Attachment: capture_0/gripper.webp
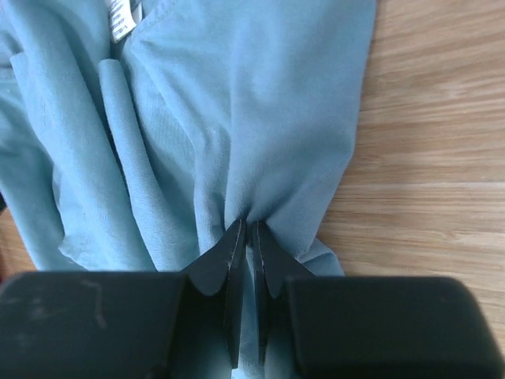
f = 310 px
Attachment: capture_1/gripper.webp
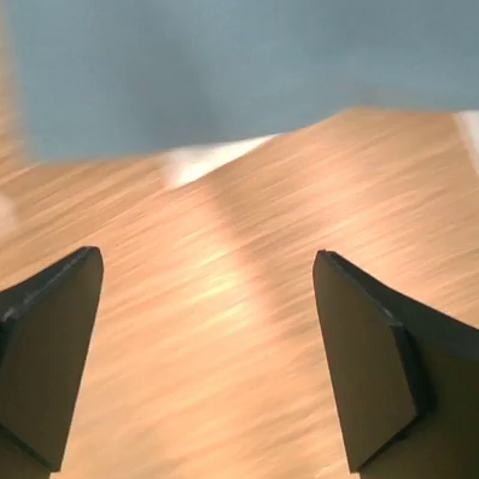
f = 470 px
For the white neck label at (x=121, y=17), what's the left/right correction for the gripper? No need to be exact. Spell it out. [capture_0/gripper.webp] Left: six centimetres.
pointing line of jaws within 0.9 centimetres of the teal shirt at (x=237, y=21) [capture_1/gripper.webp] No.
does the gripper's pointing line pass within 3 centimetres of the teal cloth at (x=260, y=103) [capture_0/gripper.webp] No.
